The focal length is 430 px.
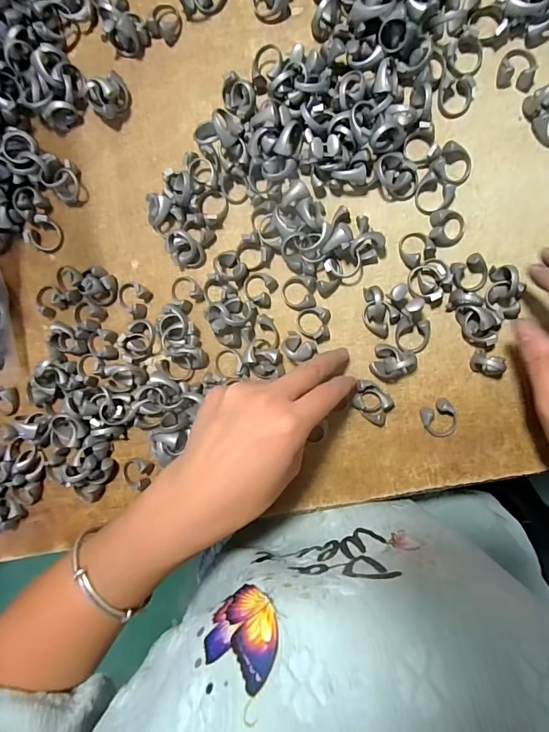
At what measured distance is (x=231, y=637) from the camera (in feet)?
0.667

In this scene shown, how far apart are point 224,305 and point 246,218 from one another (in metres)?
0.067

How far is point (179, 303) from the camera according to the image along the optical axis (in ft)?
1.036

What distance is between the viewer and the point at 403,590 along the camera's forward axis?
0.696 ft

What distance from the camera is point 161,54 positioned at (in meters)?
0.309

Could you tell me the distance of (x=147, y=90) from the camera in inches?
12.35

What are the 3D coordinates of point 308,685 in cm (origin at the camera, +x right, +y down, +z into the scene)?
(1.4, 13.2, 18.3)

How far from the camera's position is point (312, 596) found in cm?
21.6

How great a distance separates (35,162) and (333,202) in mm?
217

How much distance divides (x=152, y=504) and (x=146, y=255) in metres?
0.180

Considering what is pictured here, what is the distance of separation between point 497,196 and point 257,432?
0.227 metres

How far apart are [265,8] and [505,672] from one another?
402 mm

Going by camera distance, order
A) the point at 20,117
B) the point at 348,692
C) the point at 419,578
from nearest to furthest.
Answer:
the point at 348,692, the point at 419,578, the point at 20,117

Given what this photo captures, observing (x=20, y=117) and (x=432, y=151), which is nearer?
(x=432, y=151)

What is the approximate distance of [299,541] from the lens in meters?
0.324

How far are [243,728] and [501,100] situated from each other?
0.374 metres

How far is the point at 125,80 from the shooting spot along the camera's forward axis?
31.4cm

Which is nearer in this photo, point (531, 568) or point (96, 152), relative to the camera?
point (96, 152)

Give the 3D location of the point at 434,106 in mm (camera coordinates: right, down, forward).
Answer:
(109, -176, 285)

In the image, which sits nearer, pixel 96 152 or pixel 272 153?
pixel 272 153

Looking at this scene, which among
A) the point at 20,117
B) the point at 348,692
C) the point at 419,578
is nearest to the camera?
the point at 348,692

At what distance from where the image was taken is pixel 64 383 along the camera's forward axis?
0.334 metres

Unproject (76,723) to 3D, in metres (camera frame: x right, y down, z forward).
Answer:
(-0.111, 0.200, 0.251)
